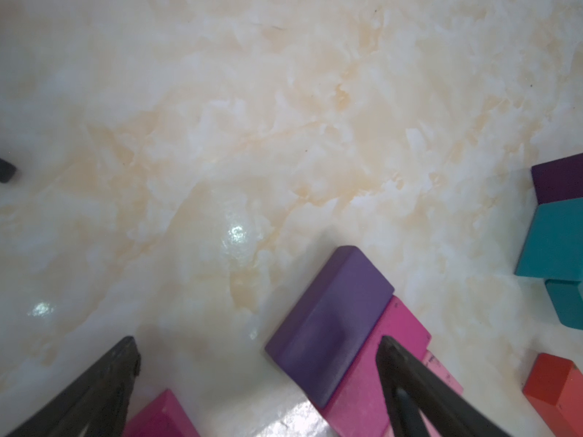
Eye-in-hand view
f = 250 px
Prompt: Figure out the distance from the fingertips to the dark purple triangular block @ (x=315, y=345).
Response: 2.4 cm

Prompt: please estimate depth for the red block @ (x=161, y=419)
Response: 8.3 cm

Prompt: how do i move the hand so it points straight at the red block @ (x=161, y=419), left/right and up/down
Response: 3.3 cm to the left / 0.8 cm down

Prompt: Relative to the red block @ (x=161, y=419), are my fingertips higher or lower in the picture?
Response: higher

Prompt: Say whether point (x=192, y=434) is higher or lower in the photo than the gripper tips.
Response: lower

